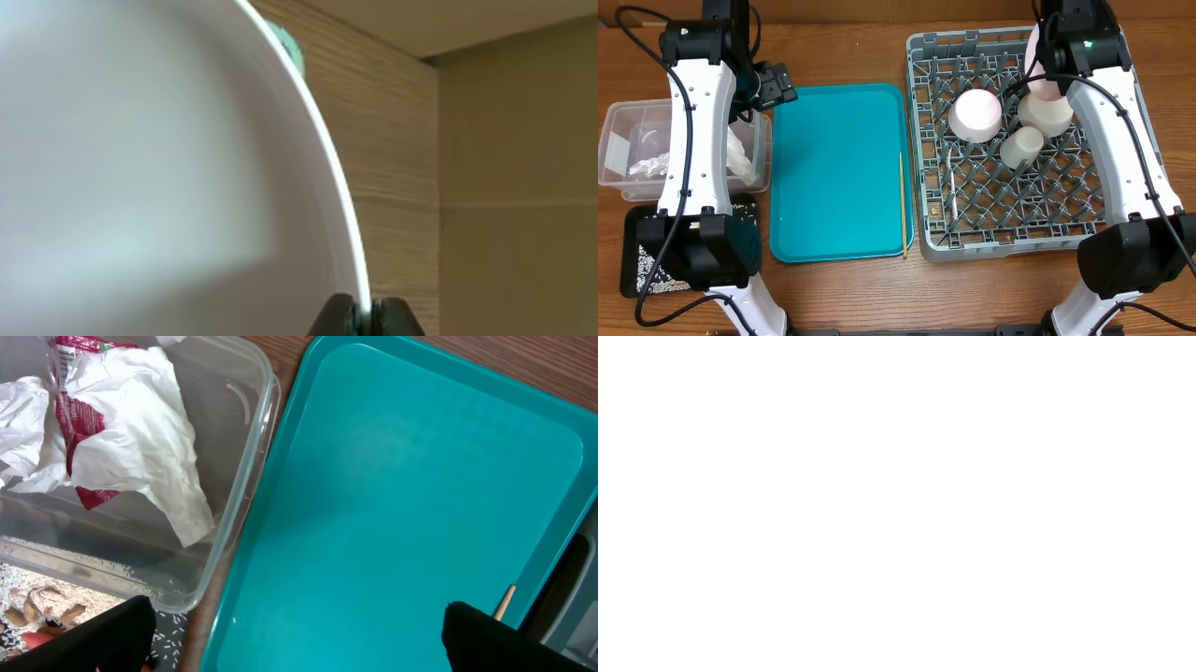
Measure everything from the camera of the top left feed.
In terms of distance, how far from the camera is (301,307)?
4.59 inches

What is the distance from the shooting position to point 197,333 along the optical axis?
126mm

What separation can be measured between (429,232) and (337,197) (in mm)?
538

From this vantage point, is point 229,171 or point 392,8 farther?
point 392,8

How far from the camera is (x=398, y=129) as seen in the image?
61.0 cm

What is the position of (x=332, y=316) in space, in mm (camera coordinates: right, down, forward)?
(5, 20, 85)

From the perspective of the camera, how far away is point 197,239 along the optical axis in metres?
0.127

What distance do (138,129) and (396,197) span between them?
48.5 centimetres

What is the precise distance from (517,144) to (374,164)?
0.150m

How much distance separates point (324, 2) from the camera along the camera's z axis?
532 millimetres

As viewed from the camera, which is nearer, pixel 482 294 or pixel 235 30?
pixel 235 30

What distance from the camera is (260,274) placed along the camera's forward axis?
0.399 ft

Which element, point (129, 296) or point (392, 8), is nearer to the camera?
point (129, 296)

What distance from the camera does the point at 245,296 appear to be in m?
0.123

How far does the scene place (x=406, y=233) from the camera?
0.600 metres

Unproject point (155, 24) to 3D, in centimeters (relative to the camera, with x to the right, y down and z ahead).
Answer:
(-3.1, -3.1, 13.1)

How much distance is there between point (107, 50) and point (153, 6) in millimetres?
14

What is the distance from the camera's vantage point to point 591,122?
53.7 cm

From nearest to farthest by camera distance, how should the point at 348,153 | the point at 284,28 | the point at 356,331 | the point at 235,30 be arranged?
the point at 356,331, the point at 235,30, the point at 284,28, the point at 348,153

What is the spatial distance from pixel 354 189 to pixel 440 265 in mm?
150

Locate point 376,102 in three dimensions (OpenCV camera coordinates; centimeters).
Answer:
(7.8, -6.7, 59.1)

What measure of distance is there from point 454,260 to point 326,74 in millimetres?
240

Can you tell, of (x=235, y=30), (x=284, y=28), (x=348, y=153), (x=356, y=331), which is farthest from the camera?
(x=348, y=153)
